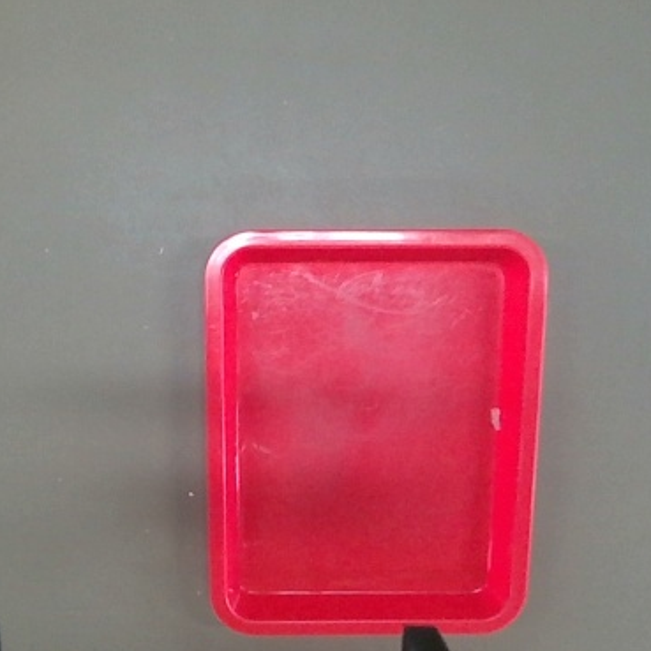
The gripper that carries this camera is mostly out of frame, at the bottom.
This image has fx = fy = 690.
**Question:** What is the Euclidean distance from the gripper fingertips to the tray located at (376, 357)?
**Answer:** roughly 421 mm

